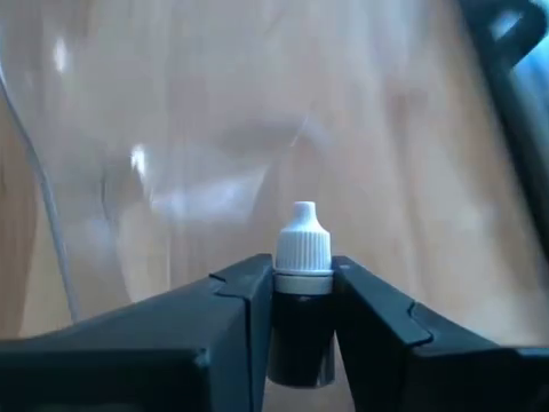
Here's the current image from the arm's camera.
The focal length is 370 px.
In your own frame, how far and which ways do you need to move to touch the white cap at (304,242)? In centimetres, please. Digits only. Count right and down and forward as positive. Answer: -0.1, -1.2, -0.8
